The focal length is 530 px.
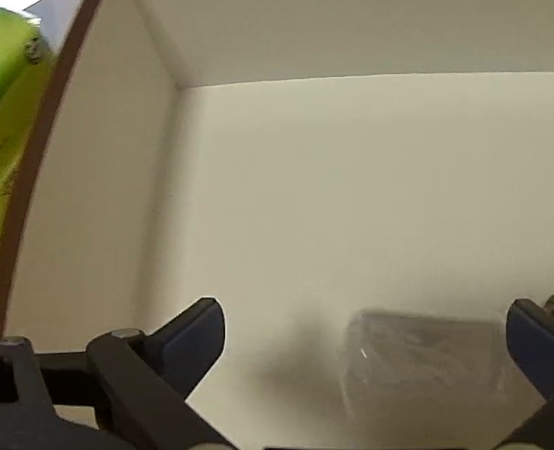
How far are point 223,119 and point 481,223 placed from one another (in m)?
0.169

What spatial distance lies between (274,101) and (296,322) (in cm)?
13.7

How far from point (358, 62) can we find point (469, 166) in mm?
92

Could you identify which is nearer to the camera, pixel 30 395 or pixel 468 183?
pixel 30 395

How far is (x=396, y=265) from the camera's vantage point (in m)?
0.270

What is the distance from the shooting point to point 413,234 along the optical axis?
275 mm

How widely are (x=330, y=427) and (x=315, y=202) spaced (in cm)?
12.3

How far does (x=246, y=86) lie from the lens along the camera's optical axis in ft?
1.083

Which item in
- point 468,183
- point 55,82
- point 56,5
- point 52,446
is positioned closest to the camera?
point 52,446

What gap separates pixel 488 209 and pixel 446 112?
0.067 metres

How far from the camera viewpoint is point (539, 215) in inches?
10.32

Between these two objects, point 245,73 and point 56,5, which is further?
point 56,5

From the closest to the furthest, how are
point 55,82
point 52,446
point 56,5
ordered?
point 52,446
point 55,82
point 56,5

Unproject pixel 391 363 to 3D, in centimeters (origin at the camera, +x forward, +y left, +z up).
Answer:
(24.8, -5.4, -6.8)

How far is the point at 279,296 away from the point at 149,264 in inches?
3.10

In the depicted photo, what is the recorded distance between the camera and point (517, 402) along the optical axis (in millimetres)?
225

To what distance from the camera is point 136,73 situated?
279 millimetres

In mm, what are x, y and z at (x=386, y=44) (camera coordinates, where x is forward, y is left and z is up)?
(288, -62, 105)

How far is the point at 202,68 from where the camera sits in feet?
1.048

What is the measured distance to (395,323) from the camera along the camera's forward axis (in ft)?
0.840

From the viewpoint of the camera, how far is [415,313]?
25.6 centimetres

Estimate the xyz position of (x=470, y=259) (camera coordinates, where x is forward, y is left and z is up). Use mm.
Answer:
(261, -100, -19)

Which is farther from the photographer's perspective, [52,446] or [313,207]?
[313,207]
